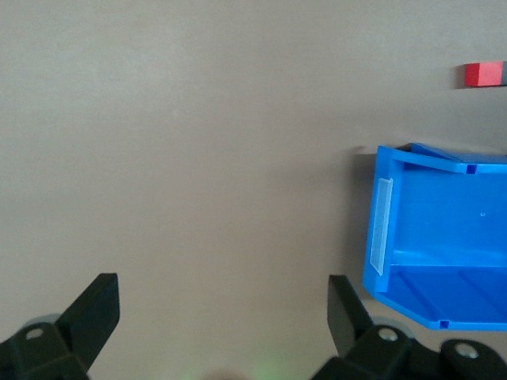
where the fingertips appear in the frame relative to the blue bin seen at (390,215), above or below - below
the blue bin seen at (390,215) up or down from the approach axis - down
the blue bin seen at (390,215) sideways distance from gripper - 23.1cm to the right
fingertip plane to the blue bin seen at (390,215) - 37.6cm
